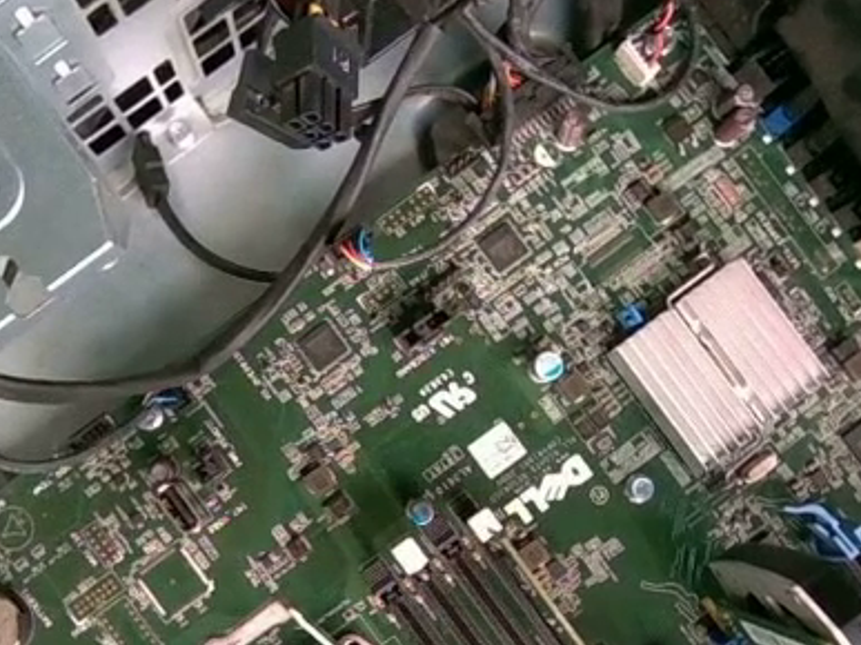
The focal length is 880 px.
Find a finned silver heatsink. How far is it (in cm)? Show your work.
Pixel: (721, 361)
Edges: (655, 417), (788, 318)
Apparent size = sqrt((788 - 655)^2 + (417 - 318)^2) = 166 px
Physical size: about 4.6 cm
Distance from the camera = focal length * physical size / apparent size = 880 * 4.6 / 166 = 24.4 cm
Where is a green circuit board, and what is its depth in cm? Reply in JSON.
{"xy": [270, 492], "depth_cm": 24.9}
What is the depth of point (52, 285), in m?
0.170
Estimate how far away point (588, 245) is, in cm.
24.9
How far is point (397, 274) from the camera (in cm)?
25.0
